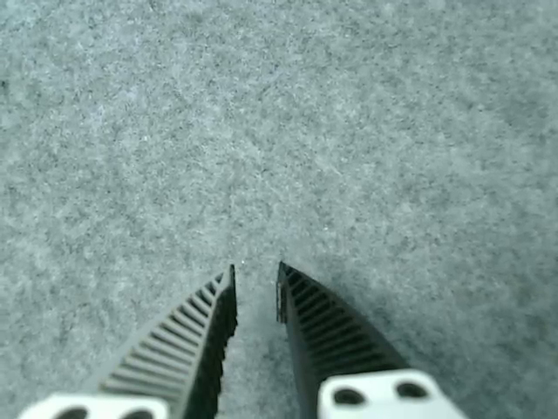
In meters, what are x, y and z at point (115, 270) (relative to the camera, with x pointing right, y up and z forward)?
(-0.067, -0.029, 0.174)

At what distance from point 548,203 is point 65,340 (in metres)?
0.21

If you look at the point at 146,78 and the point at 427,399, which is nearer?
the point at 427,399

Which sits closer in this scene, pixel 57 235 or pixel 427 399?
pixel 427 399

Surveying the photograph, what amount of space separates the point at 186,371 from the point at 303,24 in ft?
0.56

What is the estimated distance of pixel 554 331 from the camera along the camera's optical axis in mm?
156

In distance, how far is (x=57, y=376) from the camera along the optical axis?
165 millimetres

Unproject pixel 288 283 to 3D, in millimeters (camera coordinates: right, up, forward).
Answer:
(5, -23, 116)

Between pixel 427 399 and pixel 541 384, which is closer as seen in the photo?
pixel 427 399

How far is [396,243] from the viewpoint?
168 millimetres

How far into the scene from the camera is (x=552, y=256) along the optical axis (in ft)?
0.53

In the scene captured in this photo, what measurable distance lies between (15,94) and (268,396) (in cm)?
18.6

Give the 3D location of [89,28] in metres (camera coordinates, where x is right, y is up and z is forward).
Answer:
(-0.092, 0.090, 0.204)

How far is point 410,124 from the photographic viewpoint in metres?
0.18

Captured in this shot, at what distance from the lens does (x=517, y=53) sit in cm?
18.2

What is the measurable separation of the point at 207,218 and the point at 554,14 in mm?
189

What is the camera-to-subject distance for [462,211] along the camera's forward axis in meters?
0.17

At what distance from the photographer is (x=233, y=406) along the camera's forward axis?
0.16m

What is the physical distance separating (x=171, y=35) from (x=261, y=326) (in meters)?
0.15

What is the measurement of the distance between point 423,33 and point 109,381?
19.0cm

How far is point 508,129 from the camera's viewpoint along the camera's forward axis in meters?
0.18
